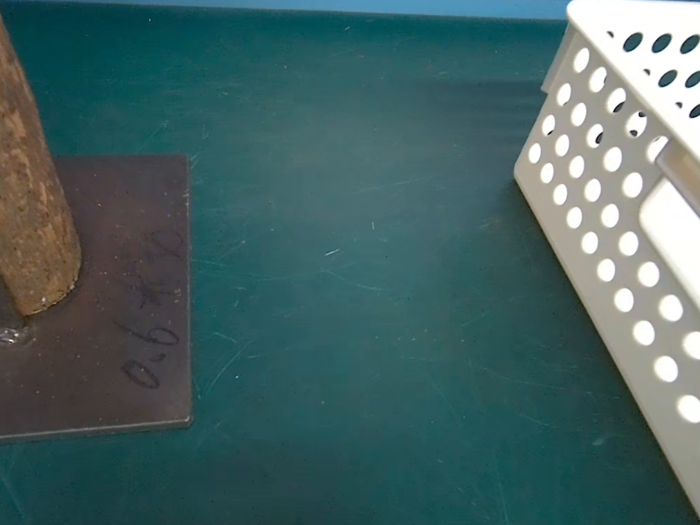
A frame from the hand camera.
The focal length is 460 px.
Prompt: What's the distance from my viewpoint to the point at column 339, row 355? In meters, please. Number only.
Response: 0.185

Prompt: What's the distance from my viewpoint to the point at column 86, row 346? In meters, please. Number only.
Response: 0.160

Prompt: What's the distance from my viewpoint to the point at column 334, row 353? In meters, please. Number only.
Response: 0.185

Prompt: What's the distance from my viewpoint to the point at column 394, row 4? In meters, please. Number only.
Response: 0.391

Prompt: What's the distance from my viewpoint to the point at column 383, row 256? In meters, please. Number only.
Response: 0.221

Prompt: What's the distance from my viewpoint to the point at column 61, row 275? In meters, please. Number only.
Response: 0.161

